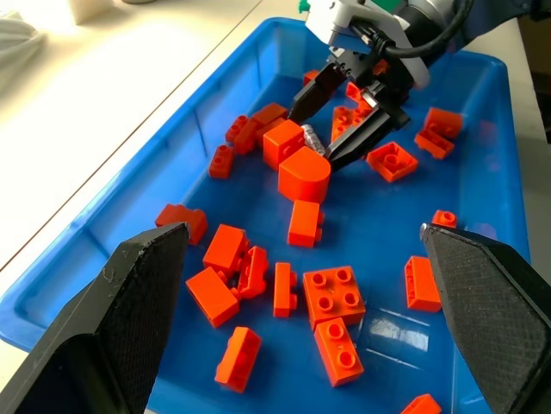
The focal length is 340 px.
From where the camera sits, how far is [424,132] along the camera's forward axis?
11.68 inches

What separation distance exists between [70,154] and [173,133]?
0.420 feet

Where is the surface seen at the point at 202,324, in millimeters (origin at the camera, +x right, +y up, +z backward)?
(-42, -69, -201)

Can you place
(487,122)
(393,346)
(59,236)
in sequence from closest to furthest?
(59,236) < (393,346) < (487,122)

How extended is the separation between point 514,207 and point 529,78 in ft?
0.998

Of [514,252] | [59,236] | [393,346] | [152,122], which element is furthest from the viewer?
[152,122]

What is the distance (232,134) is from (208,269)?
135 mm

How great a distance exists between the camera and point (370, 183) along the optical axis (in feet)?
0.895

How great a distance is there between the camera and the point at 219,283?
202 mm

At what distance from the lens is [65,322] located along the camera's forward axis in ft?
0.192

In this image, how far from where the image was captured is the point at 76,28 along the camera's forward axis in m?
0.444

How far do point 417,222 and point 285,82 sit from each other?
21.0 cm

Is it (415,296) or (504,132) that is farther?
(504,132)

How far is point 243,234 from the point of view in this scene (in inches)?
8.79

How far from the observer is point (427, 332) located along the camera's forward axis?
7.90 inches

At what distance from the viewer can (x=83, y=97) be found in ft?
1.149

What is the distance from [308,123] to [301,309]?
0.183m

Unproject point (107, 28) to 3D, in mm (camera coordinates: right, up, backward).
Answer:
(-221, 240, -445)

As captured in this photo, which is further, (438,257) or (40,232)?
(40,232)

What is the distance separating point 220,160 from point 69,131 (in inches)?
6.27

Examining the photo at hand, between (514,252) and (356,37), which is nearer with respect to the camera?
(514,252)

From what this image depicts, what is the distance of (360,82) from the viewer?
0.247m

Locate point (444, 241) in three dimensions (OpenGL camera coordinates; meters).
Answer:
(0.045, -0.008, -0.088)
